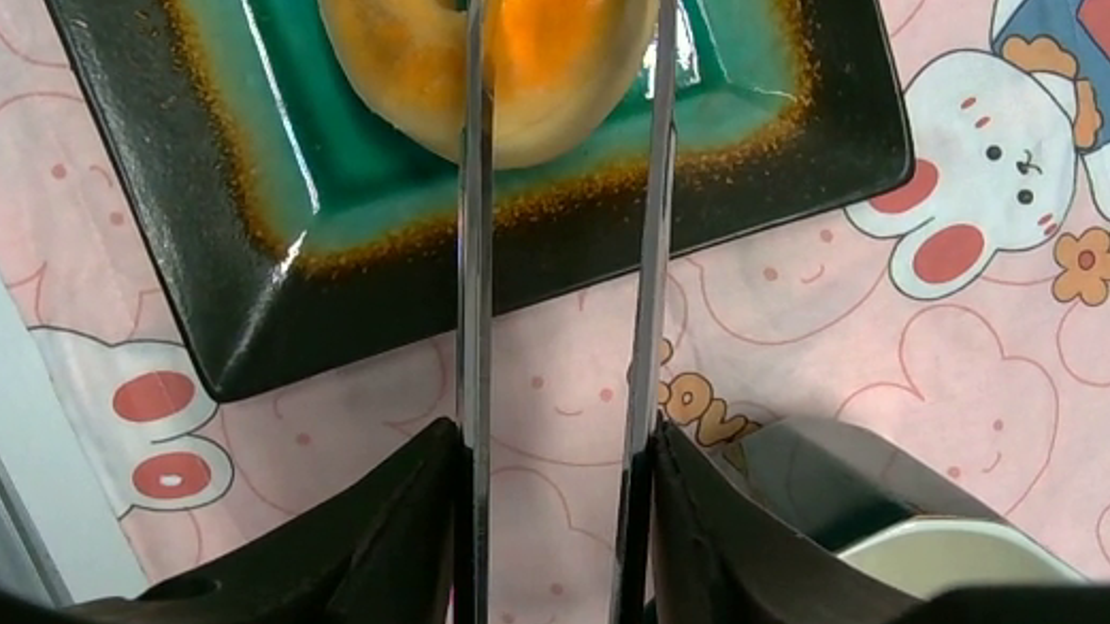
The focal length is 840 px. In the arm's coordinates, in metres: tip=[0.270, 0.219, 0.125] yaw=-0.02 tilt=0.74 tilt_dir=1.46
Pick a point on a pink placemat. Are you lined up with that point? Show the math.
Pink placemat: at (1042, 343)
Going straight down, the gripper lands at: (542, 345)
Offset right in the image ≈ 0.161 m
Offset up in the image ≈ -0.001 m
Image right, in the arm's axes = (cos(yaw), sin(yaw)) = (cos(-0.02), sin(-0.02)) = (1.000, -0.020)
Image up, in the arm's axes = (-sin(yaw), cos(yaw)) = (0.020, 1.000)
Move = offset right × image right + offset up × image up = 0.161 × (1.000, -0.020) + (-0.001) × (0.020, 1.000) = (0.161, -0.004) m
Goal = tip + move = (0.270, 0.219) + (0.161, -0.004) = (0.431, 0.215) m
Length of the move = √(0.161² + (-0.004)²) = 0.161 m
Lined up (within 0.02 m)? 0.161 ≥ 0.02, so no
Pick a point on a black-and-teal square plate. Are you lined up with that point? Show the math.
Black-and-teal square plate: at (299, 226)
Going straight down, the gripper lands at: (542, 345)
Offset right in the image ≈ -0.069 m
Offset up in the image ≈ 0.036 m
Image right, in the arm's axes = (cos(yaw), sin(yaw)) = (cos(-0.02), sin(-0.02)) = (1.000, -0.020)
Image up, in the arm's axes = (-sin(yaw), cos(yaw)) = (0.020, 1.000)
Move = offset right × image right + offset up × image up = -0.069 × (1.000, -0.020) + 0.036 × (0.020, 1.000) = (-0.068, 0.037) m
Goal = tip + move = (0.270, 0.219) + (-0.068, 0.037) = (0.202, 0.256) m
Length of the move = √((-0.068)² + 0.037²) = 0.077 m
Lined up (within 0.02 m)? 0.077 ≥ 0.02, so no
